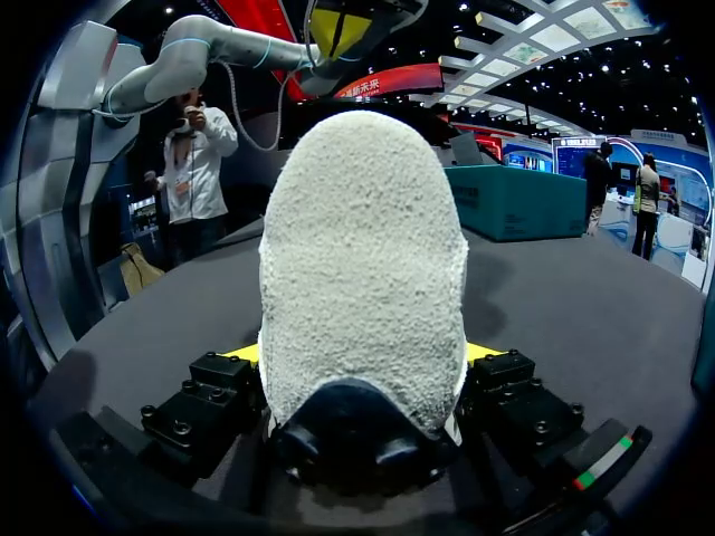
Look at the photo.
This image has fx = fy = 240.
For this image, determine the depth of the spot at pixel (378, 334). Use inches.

The camera is 2.4 in from the spot at pixel (378, 334).

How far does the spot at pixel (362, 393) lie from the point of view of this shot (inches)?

2.1 in, roughly.

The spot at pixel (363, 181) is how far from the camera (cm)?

It's about 6.8 cm away.

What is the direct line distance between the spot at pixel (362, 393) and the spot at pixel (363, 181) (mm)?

It comes to 59 mm.

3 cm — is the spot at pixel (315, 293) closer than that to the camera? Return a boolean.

false

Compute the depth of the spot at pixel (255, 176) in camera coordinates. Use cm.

It's 240.9 cm away.

